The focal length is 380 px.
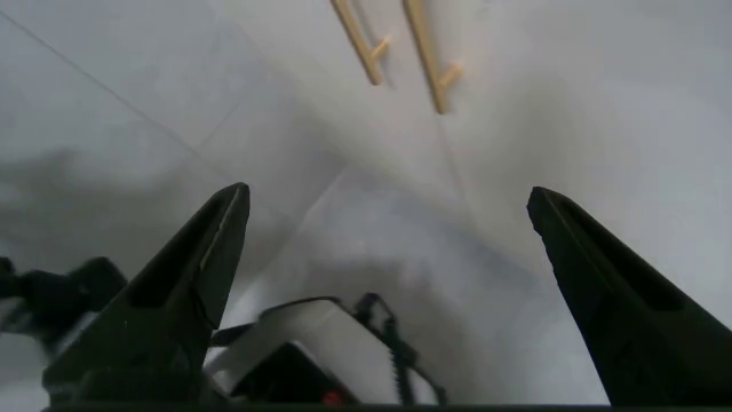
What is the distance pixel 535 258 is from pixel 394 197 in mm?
434

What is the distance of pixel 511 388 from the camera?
2.463 feet

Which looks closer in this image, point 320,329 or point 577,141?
point 577,141

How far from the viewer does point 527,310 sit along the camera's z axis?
0.79m

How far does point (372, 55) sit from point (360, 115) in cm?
23.3

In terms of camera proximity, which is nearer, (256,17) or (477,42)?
(477,42)

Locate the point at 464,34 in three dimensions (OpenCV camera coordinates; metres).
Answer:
(0.079, -0.130, 0.284)

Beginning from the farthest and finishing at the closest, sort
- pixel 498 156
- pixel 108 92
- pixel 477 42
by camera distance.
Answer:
1. pixel 108 92
2. pixel 498 156
3. pixel 477 42

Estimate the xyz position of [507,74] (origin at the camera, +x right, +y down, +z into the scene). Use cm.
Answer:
(11.4, -10.2, 29.0)

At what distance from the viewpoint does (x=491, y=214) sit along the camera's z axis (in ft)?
1.96

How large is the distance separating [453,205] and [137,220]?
1.999 ft

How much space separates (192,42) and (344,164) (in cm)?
54.0

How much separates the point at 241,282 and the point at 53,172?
55.8 cm

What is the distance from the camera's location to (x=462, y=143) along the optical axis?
1.471 ft

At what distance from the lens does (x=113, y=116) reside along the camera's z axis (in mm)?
607

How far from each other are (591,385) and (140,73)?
0.98 metres

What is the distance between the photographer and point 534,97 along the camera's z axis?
0.963 ft

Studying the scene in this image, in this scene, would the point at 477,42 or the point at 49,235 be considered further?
the point at 49,235

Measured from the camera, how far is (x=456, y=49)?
304 mm

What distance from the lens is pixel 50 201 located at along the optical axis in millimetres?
610

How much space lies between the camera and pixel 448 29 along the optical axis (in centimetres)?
28.8

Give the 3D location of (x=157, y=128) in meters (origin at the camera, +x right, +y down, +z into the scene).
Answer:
(-0.364, -0.136, 0.665)

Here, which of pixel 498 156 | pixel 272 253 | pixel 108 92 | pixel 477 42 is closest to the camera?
pixel 477 42
